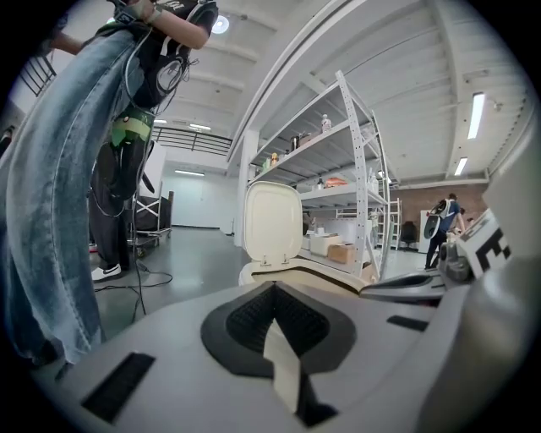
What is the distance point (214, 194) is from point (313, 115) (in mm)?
4508

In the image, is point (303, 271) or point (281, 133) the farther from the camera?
point (281, 133)

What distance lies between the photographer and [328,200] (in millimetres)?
918

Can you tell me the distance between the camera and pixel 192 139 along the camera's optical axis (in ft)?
12.251

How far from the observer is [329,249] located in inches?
26.81

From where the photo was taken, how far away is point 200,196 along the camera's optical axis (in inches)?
174.60

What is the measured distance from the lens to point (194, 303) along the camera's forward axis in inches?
2.60

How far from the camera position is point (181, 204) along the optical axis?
13.478ft

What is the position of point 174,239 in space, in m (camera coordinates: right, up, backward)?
(-1.935, -0.452, -2.159)

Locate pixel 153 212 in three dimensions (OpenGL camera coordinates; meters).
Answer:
(-1.883, 0.070, -1.599)

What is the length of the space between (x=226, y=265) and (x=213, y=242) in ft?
4.285

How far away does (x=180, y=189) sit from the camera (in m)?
4.090

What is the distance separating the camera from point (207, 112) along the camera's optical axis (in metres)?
4.462

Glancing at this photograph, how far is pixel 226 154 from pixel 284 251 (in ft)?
15.777

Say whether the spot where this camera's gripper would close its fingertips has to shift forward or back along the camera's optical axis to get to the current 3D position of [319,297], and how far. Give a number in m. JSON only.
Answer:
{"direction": "back", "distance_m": 0.030}

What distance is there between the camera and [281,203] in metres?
0.368

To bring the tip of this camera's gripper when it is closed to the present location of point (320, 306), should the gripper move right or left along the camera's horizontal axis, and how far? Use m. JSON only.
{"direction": "right", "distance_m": 0.022}

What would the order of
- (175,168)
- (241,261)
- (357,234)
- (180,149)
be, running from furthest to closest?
(175,168)
(180,149)
(241,261)
(357,234)

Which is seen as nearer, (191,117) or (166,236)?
(166,236)

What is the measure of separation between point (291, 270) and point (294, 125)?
1401mm

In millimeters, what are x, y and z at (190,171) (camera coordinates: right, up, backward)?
(-3046, 1720, -4162)

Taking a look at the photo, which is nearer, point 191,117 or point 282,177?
point 282,177

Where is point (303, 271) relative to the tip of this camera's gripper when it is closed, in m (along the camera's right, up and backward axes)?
(0.077, -0.095, -0.220)

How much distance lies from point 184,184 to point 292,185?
4.251 m

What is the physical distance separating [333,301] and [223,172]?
5.234 metres

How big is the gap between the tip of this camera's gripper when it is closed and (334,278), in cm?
24.2

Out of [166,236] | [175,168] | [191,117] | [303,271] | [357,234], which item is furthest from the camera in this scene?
[191,117]
